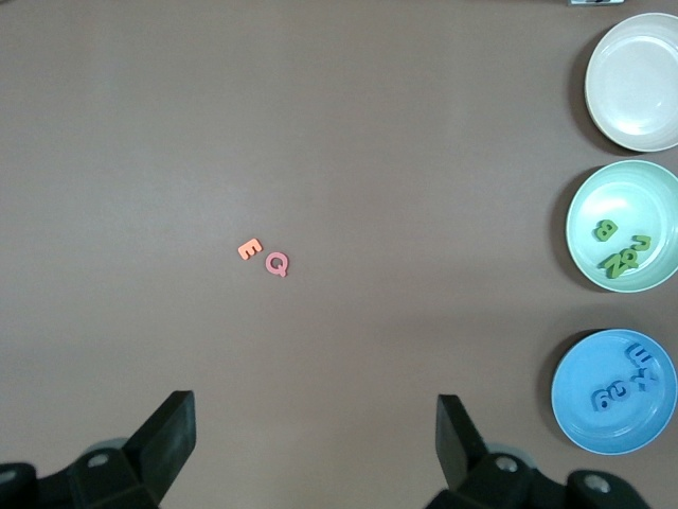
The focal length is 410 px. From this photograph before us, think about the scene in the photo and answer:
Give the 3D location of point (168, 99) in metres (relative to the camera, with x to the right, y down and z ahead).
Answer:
(-0.255, -0.235, 0.599)

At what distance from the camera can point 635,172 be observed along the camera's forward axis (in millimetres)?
617

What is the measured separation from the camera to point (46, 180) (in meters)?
0.599

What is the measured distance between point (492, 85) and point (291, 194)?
344 millimetres

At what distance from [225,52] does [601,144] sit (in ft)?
1.921

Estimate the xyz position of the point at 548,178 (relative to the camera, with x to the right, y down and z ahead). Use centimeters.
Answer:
(31.6, -12.4, 62.8)

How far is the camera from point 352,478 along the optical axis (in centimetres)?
64.5

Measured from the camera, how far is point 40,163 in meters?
0.597

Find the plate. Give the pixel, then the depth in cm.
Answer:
[636,81], 62.0 cm

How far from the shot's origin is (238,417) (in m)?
0.632

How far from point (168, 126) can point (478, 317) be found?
0.548m

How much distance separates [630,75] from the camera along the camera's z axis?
2.033 feet

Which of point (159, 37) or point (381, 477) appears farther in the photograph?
point (381, 477)

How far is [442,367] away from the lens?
63.9cm

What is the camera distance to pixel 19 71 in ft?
1.929

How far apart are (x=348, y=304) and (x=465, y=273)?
0.187 m
